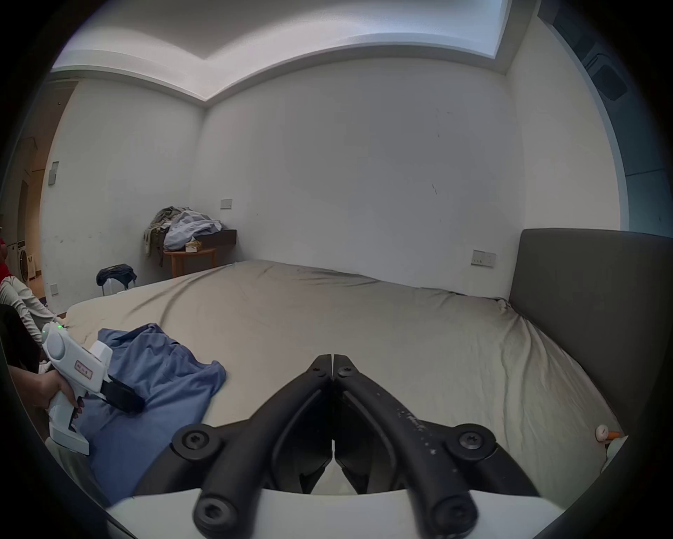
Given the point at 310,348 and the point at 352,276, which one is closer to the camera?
the point at 310,348

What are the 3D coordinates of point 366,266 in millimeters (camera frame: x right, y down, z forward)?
(206, -25, 1349)

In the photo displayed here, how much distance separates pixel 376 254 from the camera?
131.1cm

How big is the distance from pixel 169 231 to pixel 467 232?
2097 mm

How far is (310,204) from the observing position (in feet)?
4.612

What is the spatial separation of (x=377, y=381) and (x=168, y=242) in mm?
1530

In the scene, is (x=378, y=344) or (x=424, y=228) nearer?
(x=378, y=344)

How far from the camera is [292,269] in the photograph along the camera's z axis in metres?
1.402

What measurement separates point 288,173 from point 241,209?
0.569 m

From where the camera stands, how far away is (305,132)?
52.06 inches

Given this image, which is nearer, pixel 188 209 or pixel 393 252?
pixel 393 252

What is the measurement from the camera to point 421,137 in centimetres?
106.4

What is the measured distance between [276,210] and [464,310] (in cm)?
147.6

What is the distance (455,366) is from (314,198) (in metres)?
1.322

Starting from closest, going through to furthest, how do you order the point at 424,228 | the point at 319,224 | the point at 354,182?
the point at 424,228 → the point at 354,182 → the point at 319,224

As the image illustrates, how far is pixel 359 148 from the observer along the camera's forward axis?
1220 mm

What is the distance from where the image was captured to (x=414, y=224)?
1.195 m

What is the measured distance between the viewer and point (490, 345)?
21.18 inches

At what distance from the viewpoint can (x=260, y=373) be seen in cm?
39.2

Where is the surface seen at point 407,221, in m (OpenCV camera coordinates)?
(0.453, -0.315, 1.207)

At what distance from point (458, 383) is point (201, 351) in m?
0.663

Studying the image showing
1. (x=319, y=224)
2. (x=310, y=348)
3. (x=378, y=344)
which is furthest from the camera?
(x=319, y=224)

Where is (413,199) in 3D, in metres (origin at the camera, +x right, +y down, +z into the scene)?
(0.493, -0.456, 1.168)
